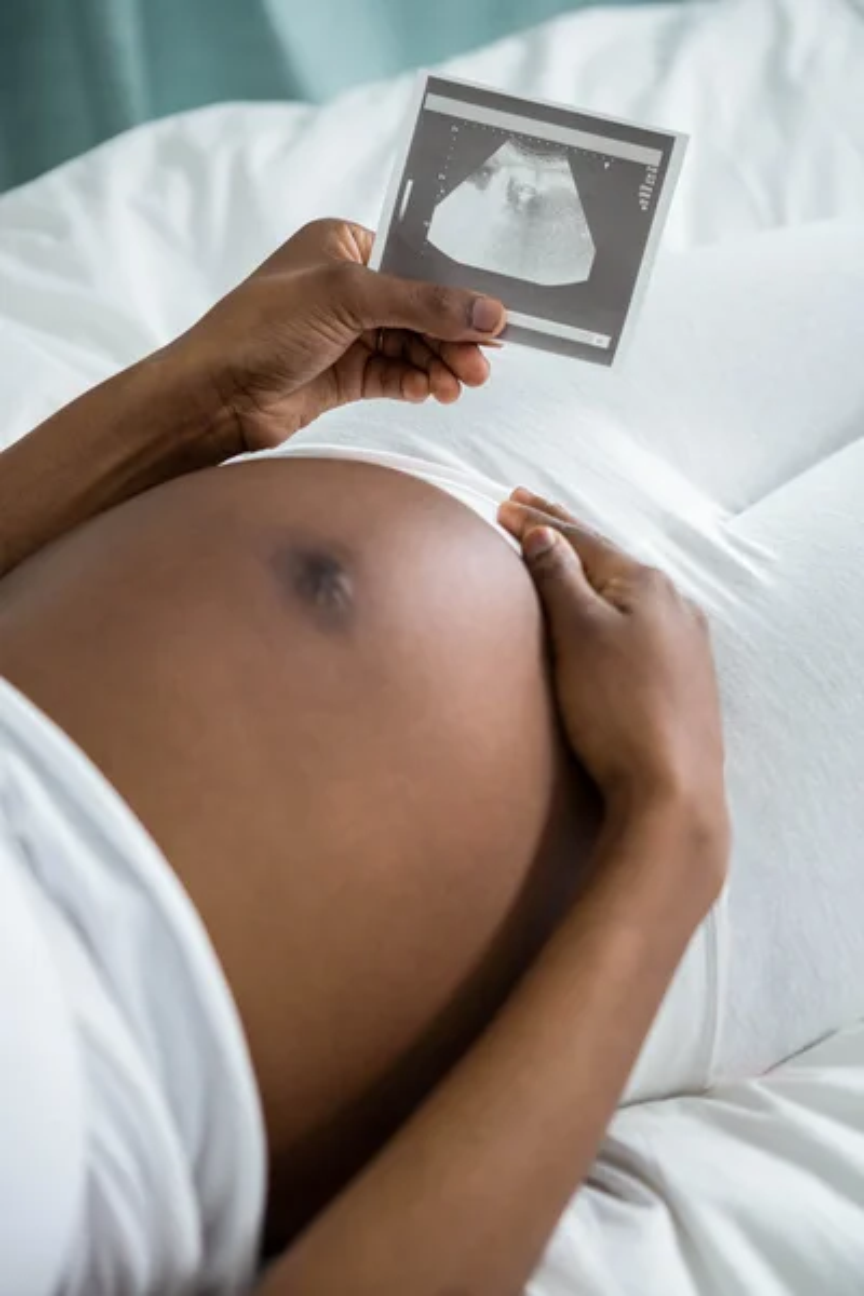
Any idea how wide the ultrasound scan photo is?
10cm
